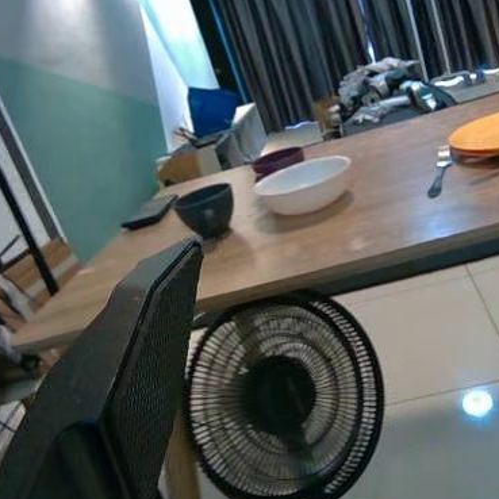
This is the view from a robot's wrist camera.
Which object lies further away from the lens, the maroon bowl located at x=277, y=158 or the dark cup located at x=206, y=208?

The maroon bowl.

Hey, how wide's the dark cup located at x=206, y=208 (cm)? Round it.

7 centimetres.

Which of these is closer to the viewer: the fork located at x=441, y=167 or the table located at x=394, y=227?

The table.

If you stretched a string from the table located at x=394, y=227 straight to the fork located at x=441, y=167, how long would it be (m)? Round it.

0.19 metres.

